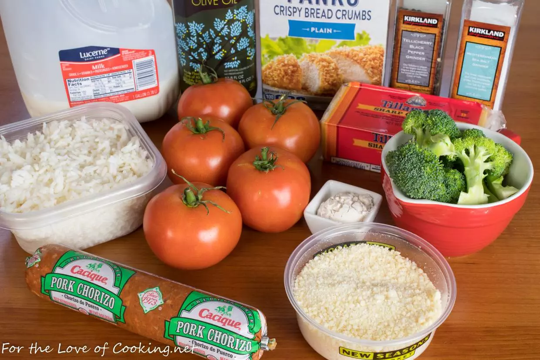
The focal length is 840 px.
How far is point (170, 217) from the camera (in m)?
0.630
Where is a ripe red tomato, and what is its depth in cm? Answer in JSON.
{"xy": [192, 225], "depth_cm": 62.7}
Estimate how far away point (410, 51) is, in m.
0.778
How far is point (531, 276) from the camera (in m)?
0.647
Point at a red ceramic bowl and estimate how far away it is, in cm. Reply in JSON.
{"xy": [456, 217], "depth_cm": 61.5}
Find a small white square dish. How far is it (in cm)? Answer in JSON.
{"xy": [330, 193], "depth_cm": 70.2}
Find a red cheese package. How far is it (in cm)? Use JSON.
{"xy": [384, 119], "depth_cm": 74.5}
